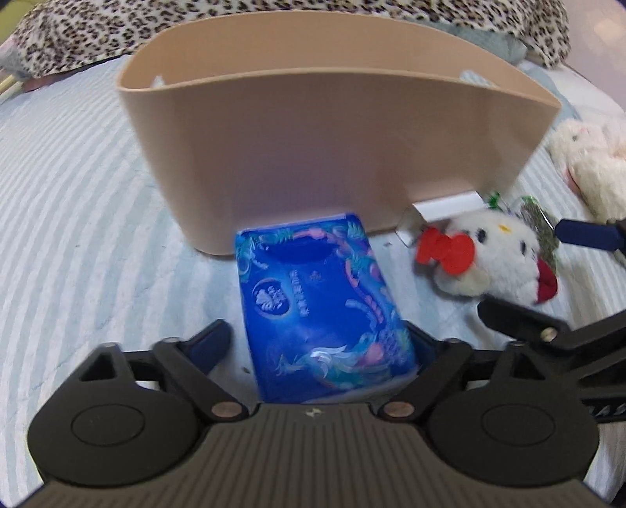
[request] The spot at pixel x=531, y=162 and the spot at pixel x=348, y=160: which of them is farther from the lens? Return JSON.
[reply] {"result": "spot at pixel x=531, y=162"}
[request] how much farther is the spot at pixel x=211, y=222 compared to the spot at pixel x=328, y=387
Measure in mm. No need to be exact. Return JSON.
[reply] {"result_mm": 43}
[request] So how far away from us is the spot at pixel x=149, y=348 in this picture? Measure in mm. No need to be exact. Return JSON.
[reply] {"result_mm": 135}
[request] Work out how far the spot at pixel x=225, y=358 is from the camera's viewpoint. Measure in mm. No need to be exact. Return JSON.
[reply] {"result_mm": 137}
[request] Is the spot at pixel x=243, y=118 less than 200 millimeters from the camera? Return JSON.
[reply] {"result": true}
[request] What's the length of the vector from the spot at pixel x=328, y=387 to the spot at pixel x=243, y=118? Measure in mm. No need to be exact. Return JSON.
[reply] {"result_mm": 104}
